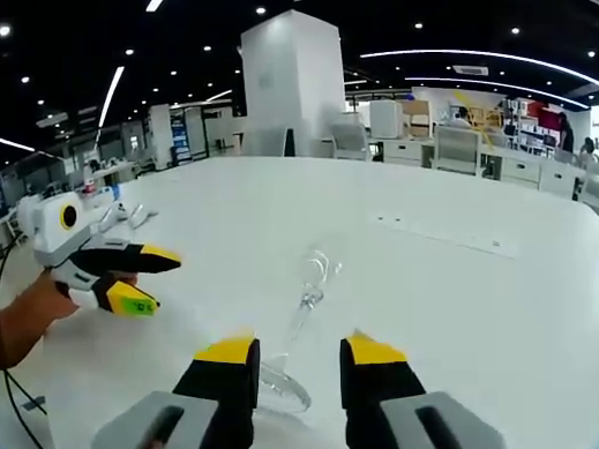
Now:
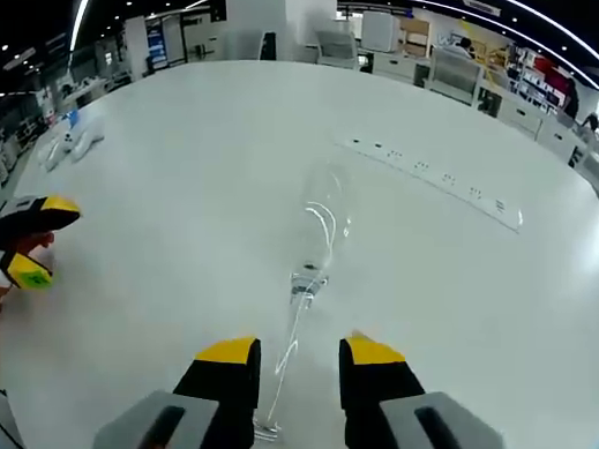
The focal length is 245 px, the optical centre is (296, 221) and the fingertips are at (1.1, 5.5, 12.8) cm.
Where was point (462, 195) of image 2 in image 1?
[461, 242]
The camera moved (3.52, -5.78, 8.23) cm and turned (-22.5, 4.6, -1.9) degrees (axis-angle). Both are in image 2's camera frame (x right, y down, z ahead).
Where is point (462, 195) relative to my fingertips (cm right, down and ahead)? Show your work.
In image 1: (461, 242)
Lens distortion: too large to triangulate
Depth by eye ~ 26.6 cm
Right of the camera ~ 21.6 cm
Down from the camera ~ -3.4 cm
From the fingertips = (right, down, depth) - fingertips = (21.6, -3.4, 26.6) - (1.1, 5.5, 12.8) = (20.5, -8.9, 13.8) cm
Between the fingers? no
